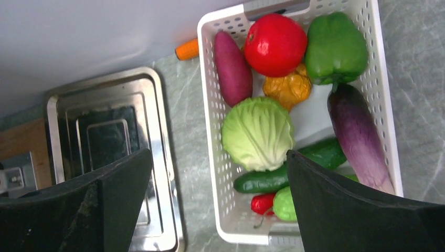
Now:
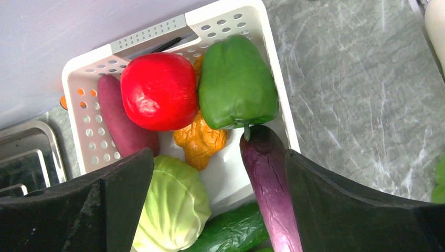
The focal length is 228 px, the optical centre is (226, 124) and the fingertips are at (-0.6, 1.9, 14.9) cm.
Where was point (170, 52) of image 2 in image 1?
[287, 16]
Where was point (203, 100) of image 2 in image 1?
[313, 53]
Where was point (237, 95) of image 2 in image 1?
[342, 52]
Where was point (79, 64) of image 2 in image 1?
[213, 17]
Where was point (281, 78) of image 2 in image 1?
[381, 45]
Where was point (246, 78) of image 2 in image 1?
[350, 41]
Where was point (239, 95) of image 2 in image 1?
[343, 52]
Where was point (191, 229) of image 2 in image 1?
[287, 147]
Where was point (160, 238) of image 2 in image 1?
[266, 150]
